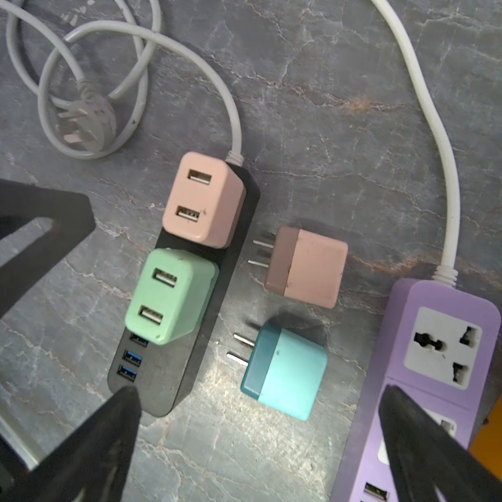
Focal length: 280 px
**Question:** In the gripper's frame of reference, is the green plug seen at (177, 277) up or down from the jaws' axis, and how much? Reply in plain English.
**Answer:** Offset is 1.1 cm up.

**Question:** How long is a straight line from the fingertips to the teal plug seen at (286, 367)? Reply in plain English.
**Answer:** 8.2 cm in a straight line.

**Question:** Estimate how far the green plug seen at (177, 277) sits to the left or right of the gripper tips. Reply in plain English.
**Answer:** Roughly 3.7 cm left for the green plug seen at (177, 277).

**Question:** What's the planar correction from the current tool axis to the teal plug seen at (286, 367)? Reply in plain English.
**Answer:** The in-plane displacement from the gripper axis to the teal plug seen at (286, 367) amounts to 1.9 cm right and 5.4 cm down.

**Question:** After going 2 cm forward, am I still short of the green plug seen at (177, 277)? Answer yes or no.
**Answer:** yes

